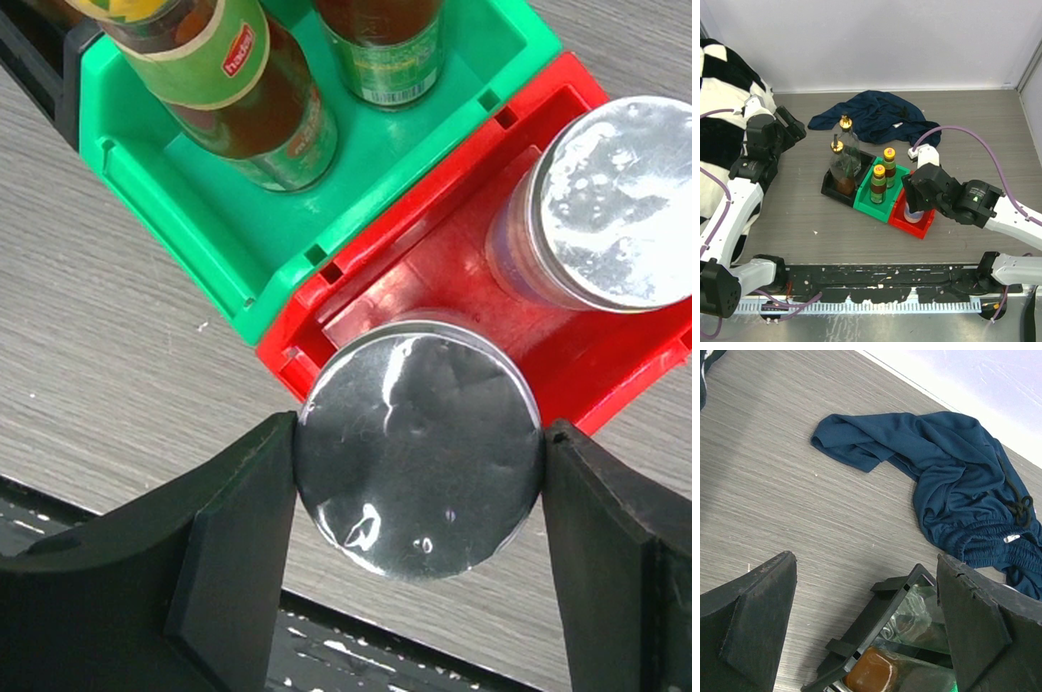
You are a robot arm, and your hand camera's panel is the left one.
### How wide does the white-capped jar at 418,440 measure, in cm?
5.7

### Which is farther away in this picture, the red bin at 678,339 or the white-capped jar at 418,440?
red bin

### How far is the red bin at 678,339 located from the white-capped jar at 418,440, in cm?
14.8

